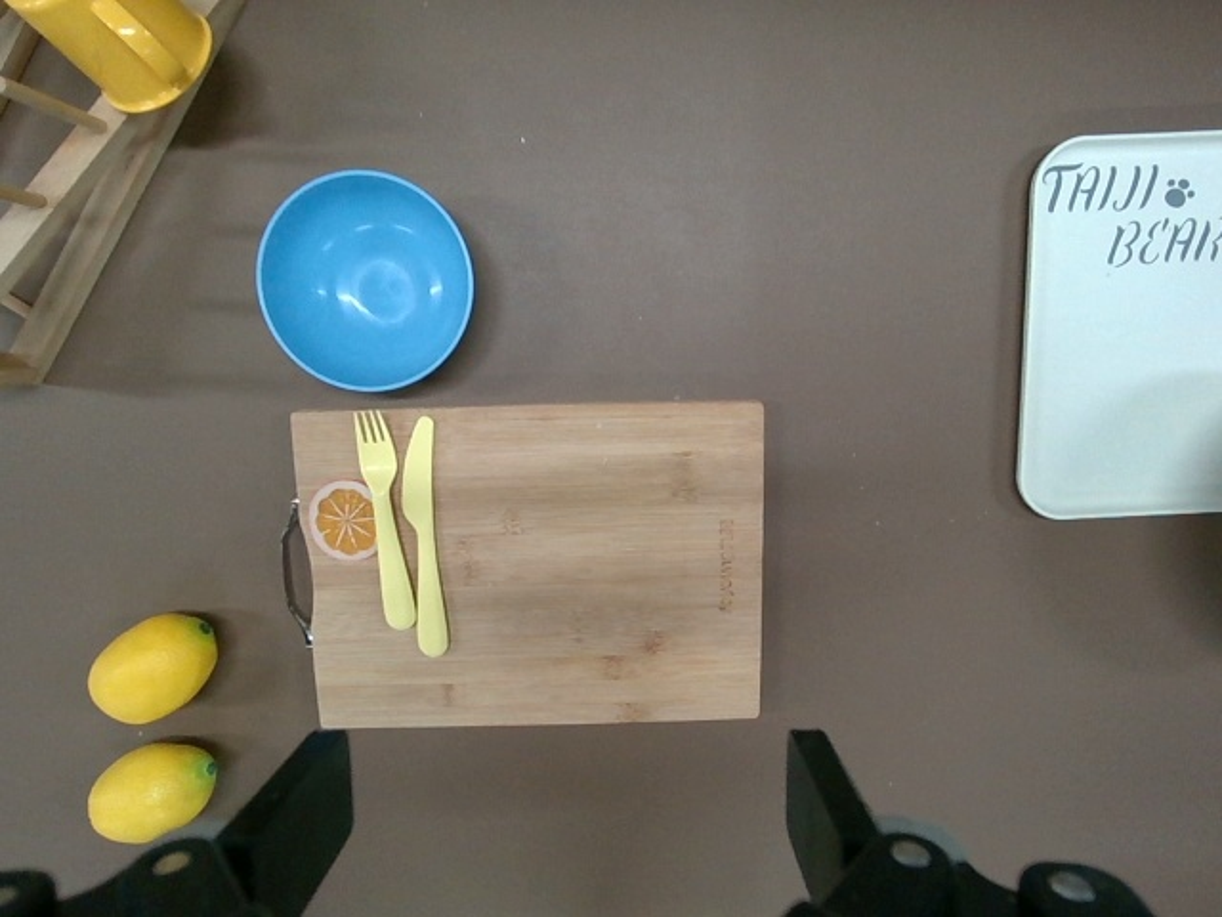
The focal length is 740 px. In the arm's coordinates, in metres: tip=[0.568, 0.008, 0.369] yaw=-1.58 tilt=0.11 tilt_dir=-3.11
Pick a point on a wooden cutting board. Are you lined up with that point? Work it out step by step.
Wooden cutting board: at (600, 526)
Spot straight below the gripper: (600, 454)
Error right in the image ≈ -0.001 m
Error up in the image ≈ -0.052 m
Image right, in the arm's axes = (cos(yaw), sin(yaw)) = (cos(-1.58), sin(-1.58)) = (-0.009, -1.000)
Image up, in the arm's axes = (-sin(yaw), cos(yaw)) = (1.000, -0.009)
Move = error right * image right + error up * image up = -0.001 * (-0.009, -1.000) + (-0.052) * (1.000, -0.009) = (-0.052, 0.001) m
Target = tip + move = (0.568, 0.008) + (-0.052, 0.001) = (0.516, 0.009) m
Distance to move = sqrt((-0.052)^2 + 0.001^2) = 0.052 m
Lined up (within 0.02 m)? 0.052 >= 0.02, so no
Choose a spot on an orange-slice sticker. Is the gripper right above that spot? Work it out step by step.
Orange-slice sticker: at (340, 507)
Spot straight below the gripper: (600, 454)
Error right in the image ≈ -0.185 m
Error up in the image ≈ -0.034 m
Image right, in the arm's axes = (cos(yaw), sin(yaw)) = (cos(-1.58), sin(-1.58)) = (-0.009, -1.000)
Image up, in the arm's axes = (-sin(yaw), cos(yaw)) = (1.000, -0.009)
Move = error right * image right + error up * image up = -0.185 * (-0.009, -1.000) + (-0.034) * (1.000, -0.009) = (-0.032, 0.185) m
Target = tip + move = (0.568, 0.008) + (-0.032, 0.185) = (0.536, 0.193) m
Distance to move = sqrt((-0.032)^2 + 0.185^2) = 0.188 m
Lined up (within 0.02 m)? 0.188 >= 0.02, so no
